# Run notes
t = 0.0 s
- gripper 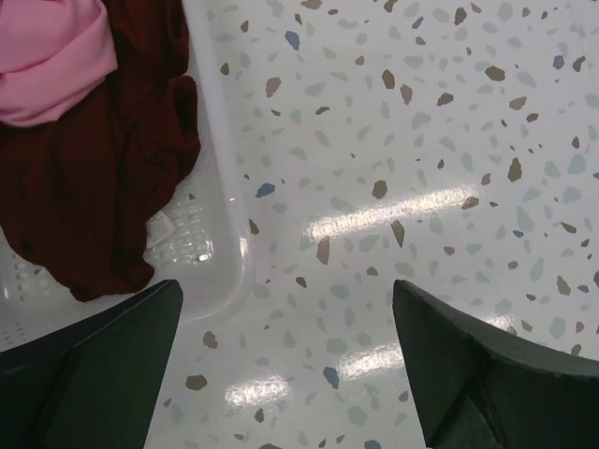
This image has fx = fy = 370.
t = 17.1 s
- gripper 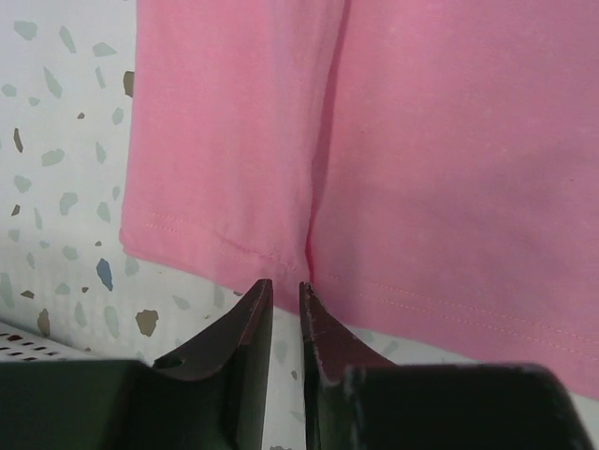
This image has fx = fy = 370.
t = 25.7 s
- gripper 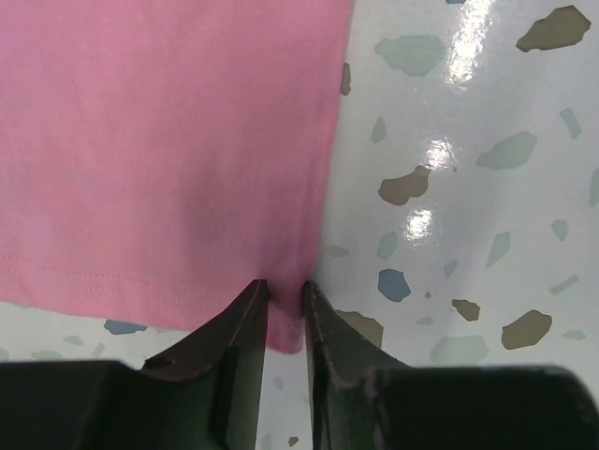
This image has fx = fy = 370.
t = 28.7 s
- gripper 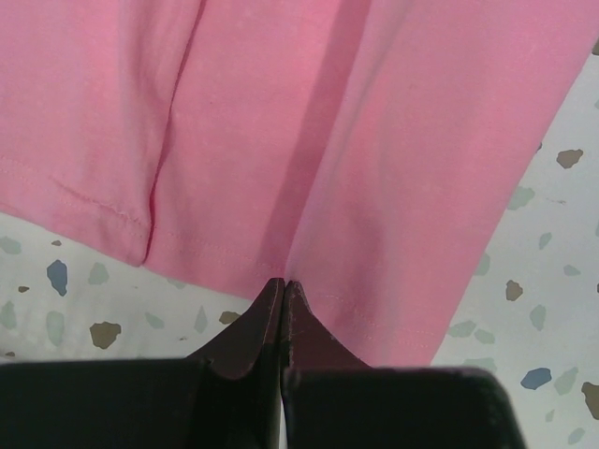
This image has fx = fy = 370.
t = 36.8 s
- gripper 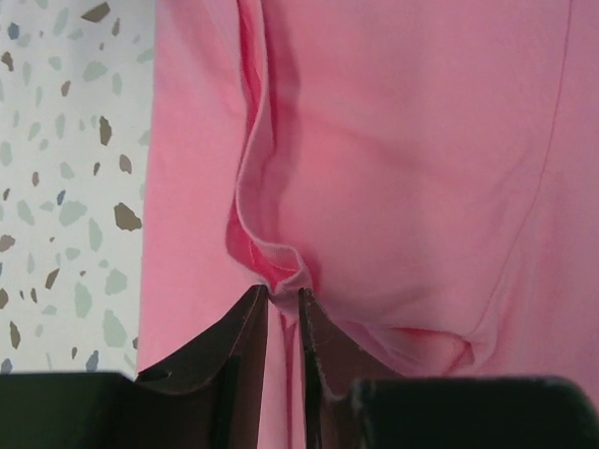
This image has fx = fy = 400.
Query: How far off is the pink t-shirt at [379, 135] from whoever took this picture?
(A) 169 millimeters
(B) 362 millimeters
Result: A
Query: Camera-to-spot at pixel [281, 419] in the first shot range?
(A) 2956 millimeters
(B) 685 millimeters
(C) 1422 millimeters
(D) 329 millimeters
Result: D
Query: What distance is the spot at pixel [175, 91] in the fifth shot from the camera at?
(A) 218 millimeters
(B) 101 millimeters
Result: A
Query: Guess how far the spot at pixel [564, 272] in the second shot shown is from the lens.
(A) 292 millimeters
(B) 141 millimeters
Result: B
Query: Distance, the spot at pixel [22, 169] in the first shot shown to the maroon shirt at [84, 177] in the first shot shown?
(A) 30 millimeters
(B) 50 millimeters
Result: B
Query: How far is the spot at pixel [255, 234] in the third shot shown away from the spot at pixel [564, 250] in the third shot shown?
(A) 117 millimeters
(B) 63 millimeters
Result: A
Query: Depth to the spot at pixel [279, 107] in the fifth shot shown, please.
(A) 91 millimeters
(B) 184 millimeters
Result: B
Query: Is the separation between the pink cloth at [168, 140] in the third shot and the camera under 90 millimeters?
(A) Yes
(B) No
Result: B
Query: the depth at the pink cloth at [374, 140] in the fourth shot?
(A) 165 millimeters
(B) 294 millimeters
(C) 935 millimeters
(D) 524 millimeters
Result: A
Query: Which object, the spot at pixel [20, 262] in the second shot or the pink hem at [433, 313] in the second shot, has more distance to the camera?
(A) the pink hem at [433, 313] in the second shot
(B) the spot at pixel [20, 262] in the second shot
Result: B
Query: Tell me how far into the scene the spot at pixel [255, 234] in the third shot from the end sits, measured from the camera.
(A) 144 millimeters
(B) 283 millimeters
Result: A
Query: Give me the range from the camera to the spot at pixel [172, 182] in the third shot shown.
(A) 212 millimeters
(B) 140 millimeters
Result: B
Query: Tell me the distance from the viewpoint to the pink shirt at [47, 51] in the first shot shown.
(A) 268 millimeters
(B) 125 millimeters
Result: A
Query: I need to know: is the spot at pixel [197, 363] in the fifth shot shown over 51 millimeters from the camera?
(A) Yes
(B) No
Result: A
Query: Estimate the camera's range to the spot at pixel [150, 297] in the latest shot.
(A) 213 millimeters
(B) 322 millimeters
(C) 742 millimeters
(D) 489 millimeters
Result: A
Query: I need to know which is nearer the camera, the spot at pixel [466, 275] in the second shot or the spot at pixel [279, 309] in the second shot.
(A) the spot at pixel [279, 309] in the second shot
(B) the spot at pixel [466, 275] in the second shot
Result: B
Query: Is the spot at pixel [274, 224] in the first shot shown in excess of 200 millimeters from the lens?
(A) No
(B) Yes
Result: B
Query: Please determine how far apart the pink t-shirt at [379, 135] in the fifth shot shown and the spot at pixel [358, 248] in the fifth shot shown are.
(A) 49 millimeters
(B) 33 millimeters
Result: A
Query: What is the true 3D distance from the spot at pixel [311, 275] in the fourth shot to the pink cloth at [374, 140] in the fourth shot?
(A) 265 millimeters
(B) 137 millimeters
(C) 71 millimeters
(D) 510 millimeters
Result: C
